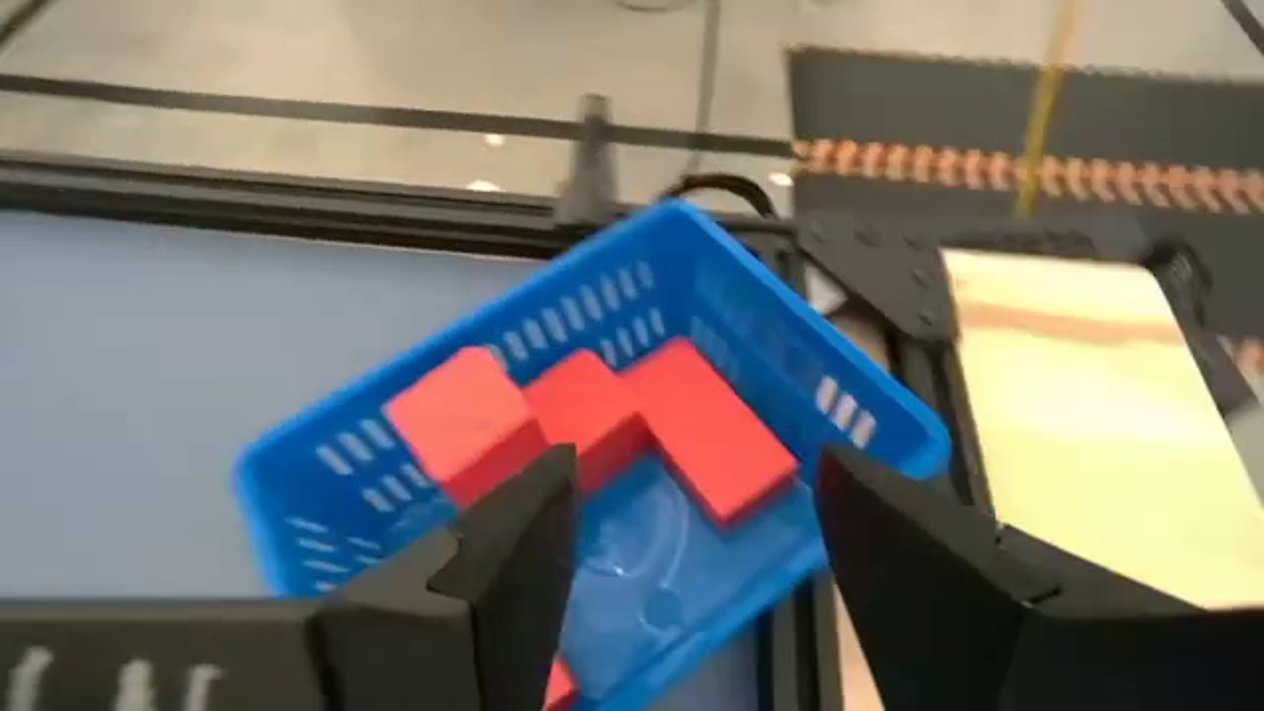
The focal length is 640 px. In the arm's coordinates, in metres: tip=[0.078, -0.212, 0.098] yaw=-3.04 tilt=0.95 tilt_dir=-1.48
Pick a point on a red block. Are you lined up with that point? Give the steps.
Red block: pixel (463, 421)
Where the gripper would land if lowered vertically: (663, 598)
Gap right in the picture ≈ -0.053 m
Gap up in the picture ≈ 0.031 m
Picture right, in the arm's axes = (cos(yaw), sin(yaw)) = (cos(-3.04), sin(-3.04)) = (-0.995, -0.101)
Picture up, in the arm's axes = (-sin(yaw), cos(yaw)) = (0.101, -0.995)
Move = gap right × picture right + gap up × picture up = -0.053 × (-0.995, -0.101) + 0.031 × (0.101, -0.995) = (0.056, -0.025) m
Goal = tip + move = (0.078, -0.212) + (0.056, -0.025) = (0.134, -0.237) m
Distance to move = √(0.056² + (-0.025)²) = 0.061 m
Lined up (within 0.02 m)? 0.061 ≥ 0.02, so no
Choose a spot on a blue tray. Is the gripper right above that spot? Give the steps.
Blue tray: pixel (660, 279)
Where the gripper would land if lowered vertically: (663, 598)
Gap right in the picture ≈ 0.000 m
Gap up in the picture ≈ 0.095 m
Picture right, in the arm's axes = (cos(yaw), sin(yaw)) = (cos(-3.04), sin(-3.04)) = (-0.995, -0.101)
Picture up, in the arm's axes = (-sin(yaw), cos(yaw)) = (0.101, -0.995)
Move = gap right × picture right + gap up × picture up = 0.000 × (-0.995, -0.101) + 0.095 × (0.101, -0.995) = (0.010, -0.095) m
Goal = tip + move = (0.078, -0.212) + (0.010, -0.095) = (0.088, -0.307) m
Distance to move = √(0.010² + (-0.095)²) = 0.096 m
Lined up (within 0.02 m)? 0.096 ≥ 0.02, so no
